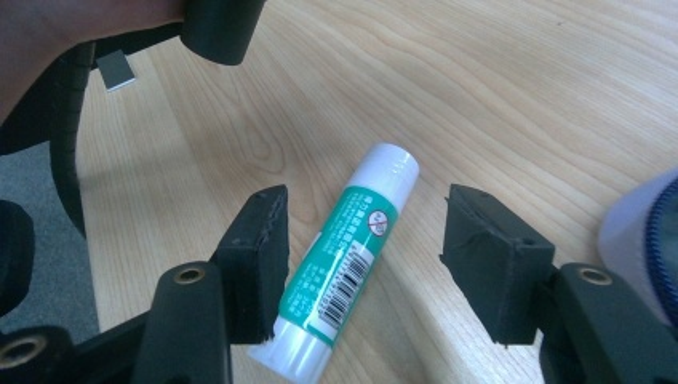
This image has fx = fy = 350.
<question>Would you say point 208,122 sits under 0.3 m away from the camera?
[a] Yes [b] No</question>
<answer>[a]</answer>
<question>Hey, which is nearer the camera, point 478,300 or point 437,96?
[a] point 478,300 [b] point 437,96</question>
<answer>[a]</answer>
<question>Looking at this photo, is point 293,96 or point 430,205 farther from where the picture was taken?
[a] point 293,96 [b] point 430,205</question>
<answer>[a]</answer>
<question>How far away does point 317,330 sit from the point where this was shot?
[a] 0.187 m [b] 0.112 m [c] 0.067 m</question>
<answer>[b]</answer>
